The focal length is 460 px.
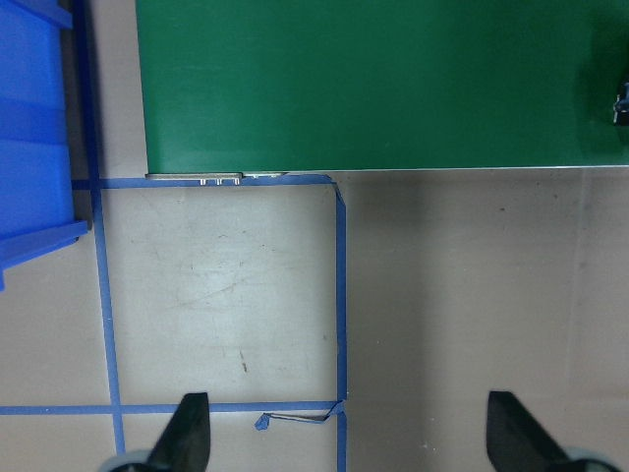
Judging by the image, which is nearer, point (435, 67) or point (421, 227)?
point (435, 67)

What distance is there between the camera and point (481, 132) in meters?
0.37

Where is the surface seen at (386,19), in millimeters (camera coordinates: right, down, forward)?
(55, -172, 358)

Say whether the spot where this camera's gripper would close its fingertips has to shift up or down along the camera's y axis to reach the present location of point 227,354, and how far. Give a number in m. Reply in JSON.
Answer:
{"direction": "down", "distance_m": 0.065}

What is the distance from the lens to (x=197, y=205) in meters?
0.45

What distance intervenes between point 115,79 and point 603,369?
57.7cm

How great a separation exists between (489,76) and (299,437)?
1.317ft

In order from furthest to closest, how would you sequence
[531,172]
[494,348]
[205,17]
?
[494,348] > [531,172] > [205,17]

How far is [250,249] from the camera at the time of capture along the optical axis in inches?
18.10

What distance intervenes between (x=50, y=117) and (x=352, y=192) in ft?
0.93

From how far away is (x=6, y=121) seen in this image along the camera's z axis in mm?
343

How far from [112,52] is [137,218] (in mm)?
157

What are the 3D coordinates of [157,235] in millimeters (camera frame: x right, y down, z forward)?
(-159, -2, 456)

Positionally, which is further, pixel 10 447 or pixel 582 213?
pixel 10 447

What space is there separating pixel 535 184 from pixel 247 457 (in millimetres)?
416

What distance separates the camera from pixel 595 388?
488 mm

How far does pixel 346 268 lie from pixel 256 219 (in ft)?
0.34

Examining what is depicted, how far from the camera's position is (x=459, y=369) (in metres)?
0.48

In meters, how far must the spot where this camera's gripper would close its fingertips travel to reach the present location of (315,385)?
0.34

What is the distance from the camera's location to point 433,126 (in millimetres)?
371

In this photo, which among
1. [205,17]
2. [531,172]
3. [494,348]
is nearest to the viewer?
[205,17]

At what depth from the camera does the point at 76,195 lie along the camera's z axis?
0.45 meters

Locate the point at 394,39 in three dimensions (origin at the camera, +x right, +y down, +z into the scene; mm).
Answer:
(61, -157, 360)

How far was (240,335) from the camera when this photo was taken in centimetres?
47.5

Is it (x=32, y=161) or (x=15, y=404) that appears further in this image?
(x=15, y=404)

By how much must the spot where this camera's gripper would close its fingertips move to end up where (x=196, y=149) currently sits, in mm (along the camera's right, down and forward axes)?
(-111, -129, 213)

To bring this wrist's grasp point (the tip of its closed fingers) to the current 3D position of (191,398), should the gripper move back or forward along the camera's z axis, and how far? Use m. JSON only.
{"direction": "back", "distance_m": 0.022}
